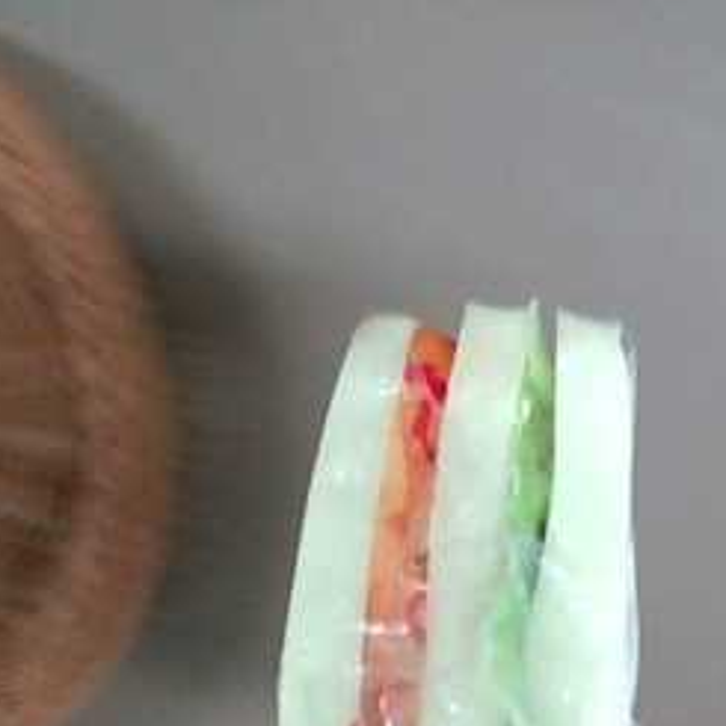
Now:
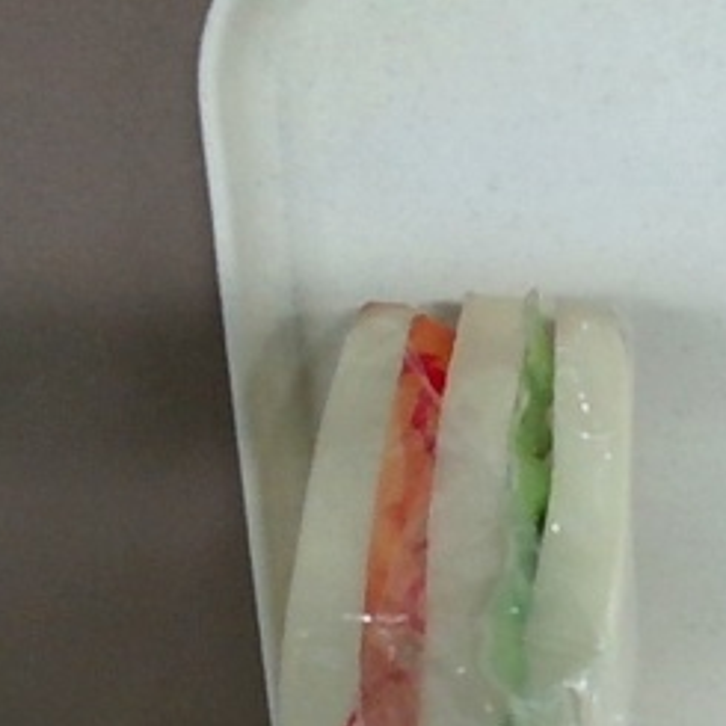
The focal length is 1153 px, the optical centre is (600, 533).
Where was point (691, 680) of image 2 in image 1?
out of view
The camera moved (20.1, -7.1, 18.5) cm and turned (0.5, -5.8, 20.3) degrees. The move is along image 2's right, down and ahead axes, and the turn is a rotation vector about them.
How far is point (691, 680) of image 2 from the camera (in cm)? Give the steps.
In image 1: out of view, so can't triangulate
Depth: about 23.4 cm
